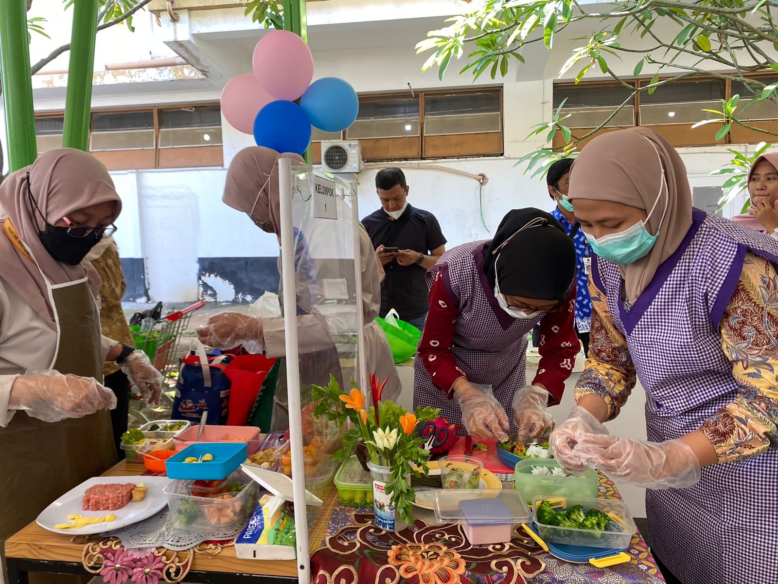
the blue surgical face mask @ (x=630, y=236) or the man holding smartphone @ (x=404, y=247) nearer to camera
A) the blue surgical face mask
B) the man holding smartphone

A

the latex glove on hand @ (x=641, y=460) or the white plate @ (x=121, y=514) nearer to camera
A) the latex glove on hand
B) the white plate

A

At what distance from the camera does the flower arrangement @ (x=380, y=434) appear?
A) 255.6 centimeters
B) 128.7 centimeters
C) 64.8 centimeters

B

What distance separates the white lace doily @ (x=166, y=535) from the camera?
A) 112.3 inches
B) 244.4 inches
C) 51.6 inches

C

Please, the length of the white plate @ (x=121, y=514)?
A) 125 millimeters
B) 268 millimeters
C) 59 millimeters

B

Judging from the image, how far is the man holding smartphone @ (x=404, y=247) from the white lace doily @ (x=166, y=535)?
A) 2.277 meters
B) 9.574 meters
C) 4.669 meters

A

